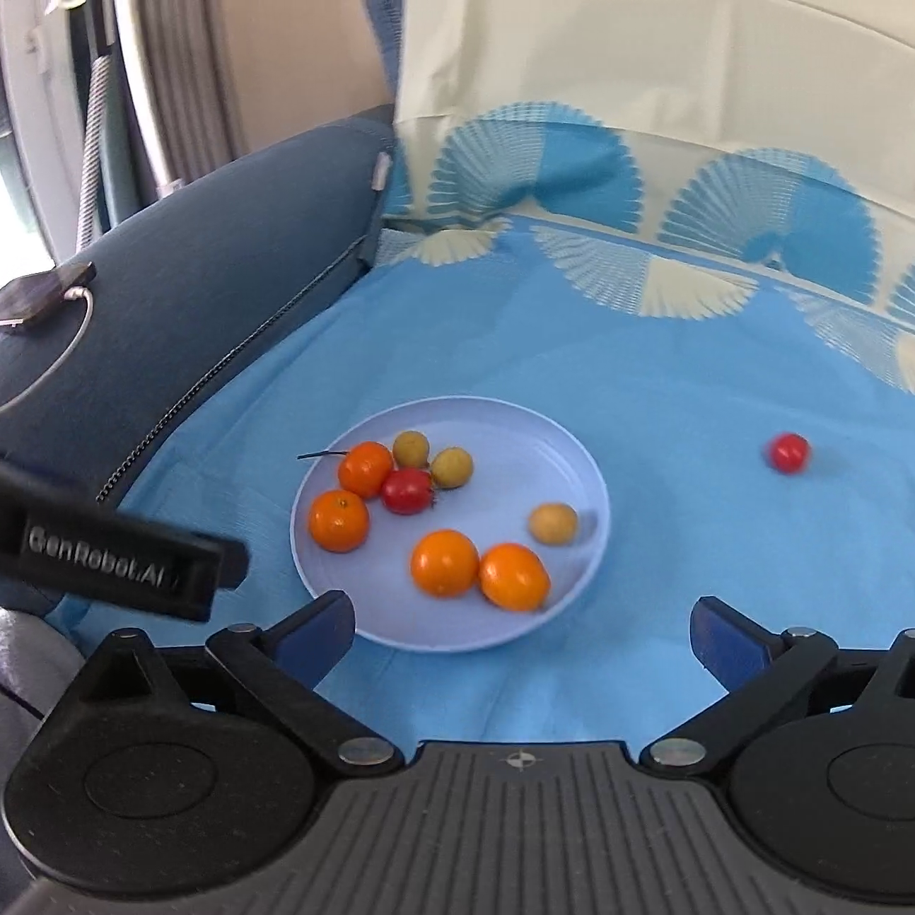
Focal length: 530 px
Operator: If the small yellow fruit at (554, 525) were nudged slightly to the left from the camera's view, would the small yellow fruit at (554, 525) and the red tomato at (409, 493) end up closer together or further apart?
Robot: closer together
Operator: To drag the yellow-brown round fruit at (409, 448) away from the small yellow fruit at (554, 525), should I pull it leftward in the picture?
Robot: yes
